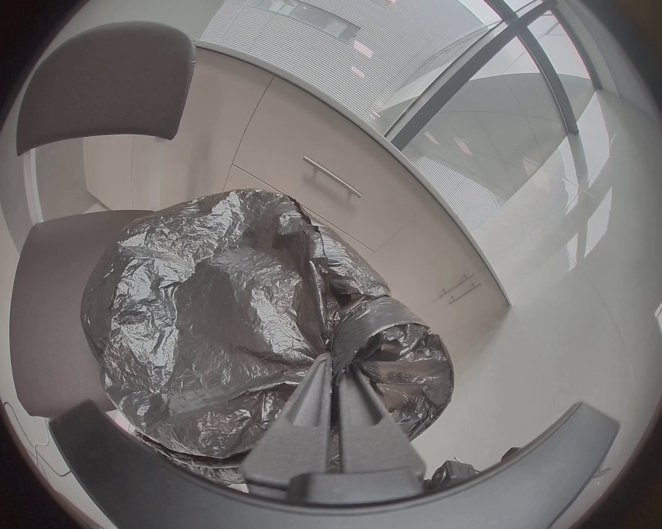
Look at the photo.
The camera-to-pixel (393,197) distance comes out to 399 millimetres.
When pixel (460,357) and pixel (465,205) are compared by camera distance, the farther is pixel (465,205).
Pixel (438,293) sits 621 millimetres from the camera.
